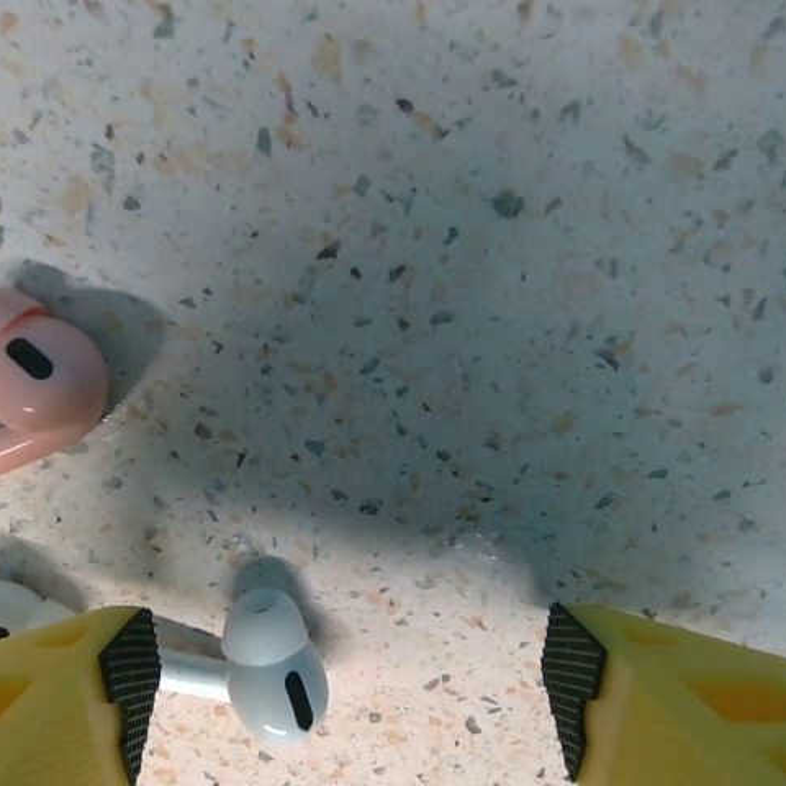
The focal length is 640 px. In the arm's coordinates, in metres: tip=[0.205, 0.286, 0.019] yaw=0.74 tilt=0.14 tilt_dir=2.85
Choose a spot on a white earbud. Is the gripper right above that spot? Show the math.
White earbud: pixel (269, 678)
Spot straight below the gripper: (353, 597)
Offset right in the image: about -0.012 m
Offset up in the image: about -0.008 m
Image right, in the arm's axes = (cos(yaw), sin(yaw)) = (cos(0.74), sin(0.74)) = (0.738, 0.674)
Image up, in the arm's axes = (-sin(yaw), cos(yaw)) = (-0.674, 0.738)
Move = offset right * image right + offset up * image up = -0.012 * (0.738, 0.674) + (-0.008) * (-0.674, 0.738) = (-0.003, -0.014) m
New position = tip + move = (0.205, 0.286) + (-0.003, -0.014) = (0.202, 0.272) m
Length of the move = sqrt((-0.003)^2 + (-0.014)^2) = 0.014 m
Lined up (within 0.02 m)? 0.014 < 0.02, so yes
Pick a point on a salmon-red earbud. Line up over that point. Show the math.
Salmon-red earbud: pixel (36, 369)
Spot straight below the gripper: (353, 597)
Offset right in the image: about -0.037 m
Offset up in the image: about 0.042 m
Image right, in the arm's axes = (cos(yaw), sin(yaw)) = (cos(0.74), sin(0.74)) = (0.738, 0.674)
Image up, in the arm's axes = (-sin(yaw), cos(yaw)) = (-0.674, 0.738)
Move = offset right * image right + offset up * image up = -0.037 * (0.738, 0.674) + 0.042 * (-0.674, 0.738) = (-0.056, 0.006) m
New position = tip + move = (0.205, 0.286) + (-0.056, 0.006) = (0.149, 0.292) m
Length of the move = sqrt((-0.056)^2 + 0.006^2) = 0.056 m
Already lined up (within 0.02 m)? 0.056 >= 0.02, so no
